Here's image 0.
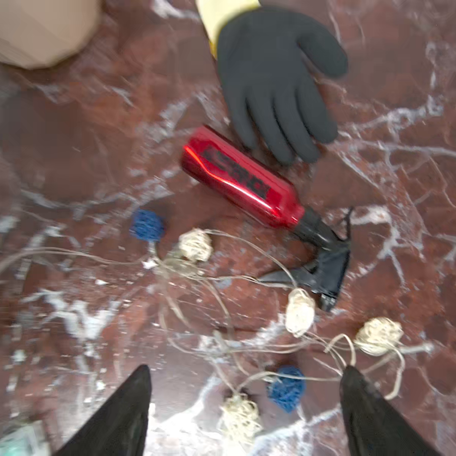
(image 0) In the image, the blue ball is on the left.
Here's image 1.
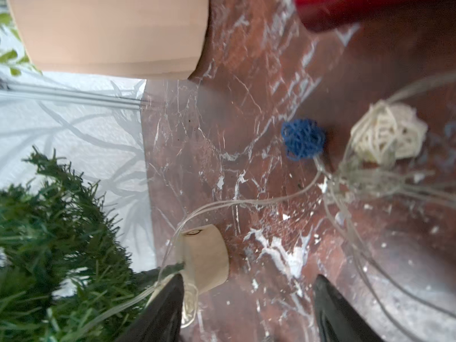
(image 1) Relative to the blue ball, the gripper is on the left.
